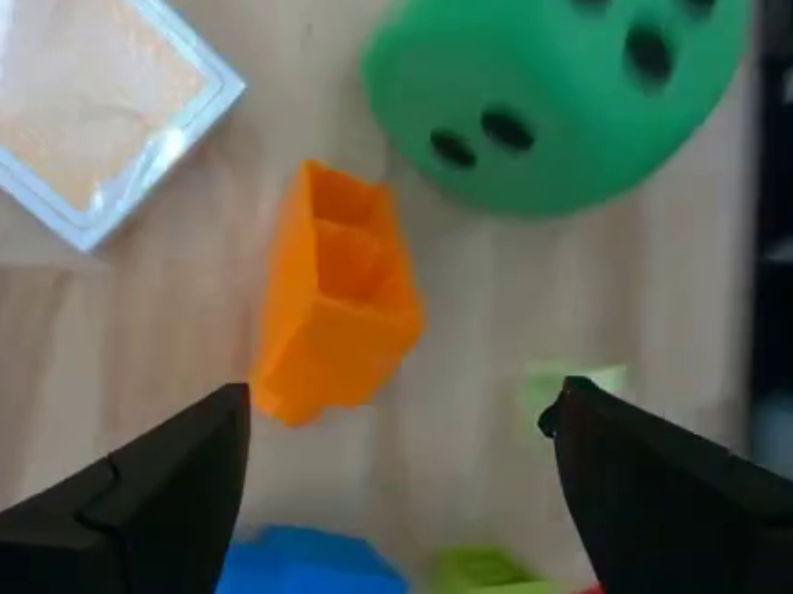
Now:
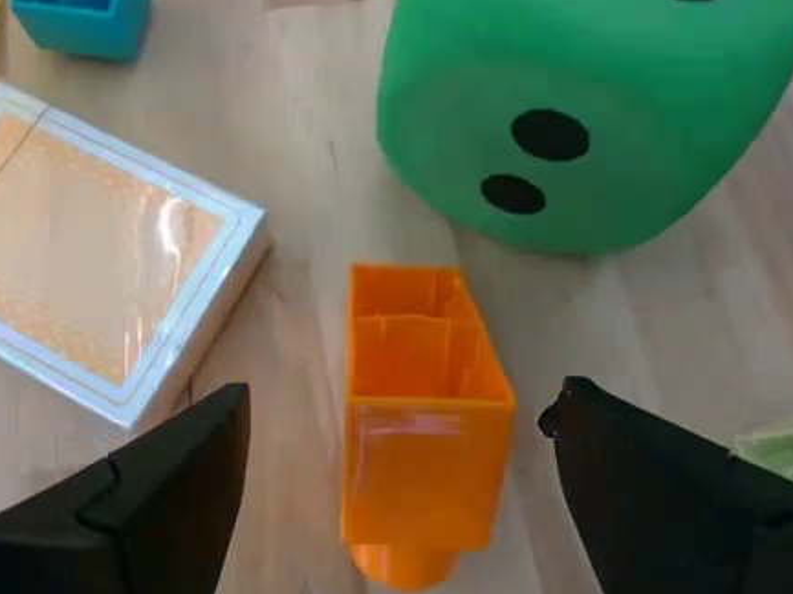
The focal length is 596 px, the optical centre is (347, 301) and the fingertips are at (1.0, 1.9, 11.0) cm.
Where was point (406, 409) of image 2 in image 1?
[347, 313]
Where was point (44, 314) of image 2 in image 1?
[12, 119]
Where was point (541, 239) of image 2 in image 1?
[459, 189]
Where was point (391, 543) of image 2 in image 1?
[287, 395]
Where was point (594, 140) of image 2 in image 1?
[536, 145]
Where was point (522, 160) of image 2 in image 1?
[475, 132]
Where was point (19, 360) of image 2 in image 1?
out of view
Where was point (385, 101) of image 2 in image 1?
[386, 39]
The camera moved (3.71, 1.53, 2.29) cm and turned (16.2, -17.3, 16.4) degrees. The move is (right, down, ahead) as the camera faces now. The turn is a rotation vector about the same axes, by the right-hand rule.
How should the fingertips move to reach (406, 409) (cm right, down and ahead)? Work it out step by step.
Match in image 1: (347, 313)
Lens distortion: small
Without the rotation = (347, 313) rotated by (-16.2, 17.3, -16.4) degrees = (566, 463)
Parallax in x = 566 - 406 = 160 px
Pixels from centre = 566 - 347 = 219 px
Depth = (focal length · move right - pixels from centre · move ahead) / parallax = (596 · 3.71 - 219 · 2.29) / 160 = (2211.16 - 501.51) / 160 = 1709.65 / 160 = 10.7 cm
Right of the camera = (x - centre x) · depth / focal length = (406 - 347) · 10.7 / 596 = 1.1 cm
Down from the camera = (y - centre y) · depth / focal length = (409 - 301) · 10.7 / 596 = 1.9 cm
From the fingertips = (right, down, depth) - fingertips = (1.1, 1.9, 10.7) - (1.0, 1.9, 11.0) = (0.1, 0.0, -0.3) cm
Is that point where the fingertips would close? yes
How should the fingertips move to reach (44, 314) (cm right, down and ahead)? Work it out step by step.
Match in image 1: (12, 119)
Lens distortion: small
Without the rotation = (12, 119) rotated by (-16.2, 17.3, -16.4) degrees = (214, 366)
Parallax in x = 214 - 44 = 170 px
Pixels from centre = 214 - 347 = -133 px
Depth = (focal length · move right - pixels from centre · move ahead) / parallax = (596 · 3.71 - (-133) · 2.29) / 170 = (2211.16 - (-304.57)) / 170 = 2515.73 / 170 = 14.8 cm
Right of the camera = (x - centre x) · depth / focal length = (44 - 347) · 14.8 / 596 = -7.5 cm
Down from the camera = (y - centre y) · depth / focal length = (314 - 301) · 14.8 / 596 = 0.3 cm
From the fingertips = (right, down, depth) - fingertips = (-7.5, 0.3, 14.8) - (1.0, 1.9, 11.0) = (-8.5, -1.6, 3.8) cm
Is that point where the fingertips would close? no
